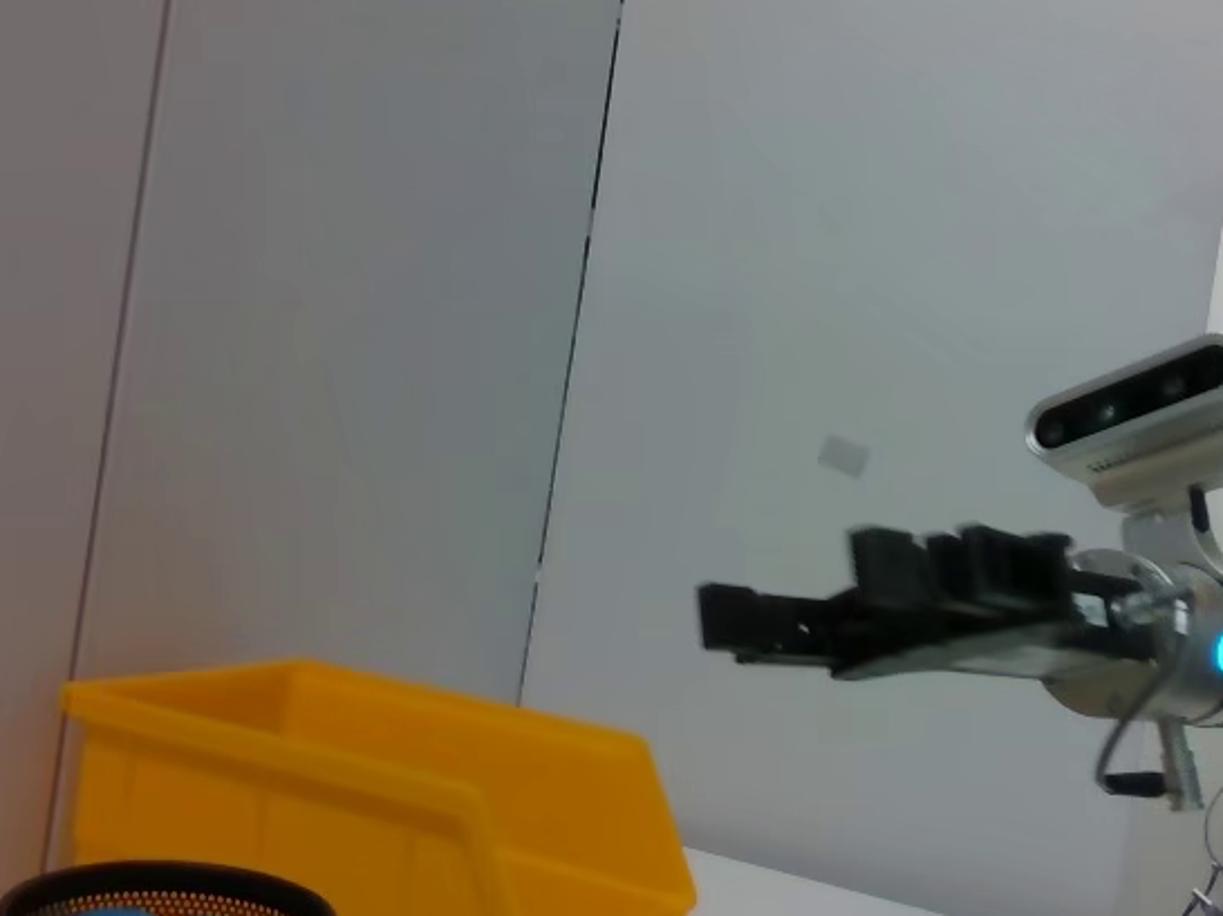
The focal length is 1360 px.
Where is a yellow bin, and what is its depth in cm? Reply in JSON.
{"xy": [493, 852], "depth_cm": 45.7}
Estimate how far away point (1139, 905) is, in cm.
215.7
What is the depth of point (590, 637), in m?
0.929
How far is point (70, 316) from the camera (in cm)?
53.2
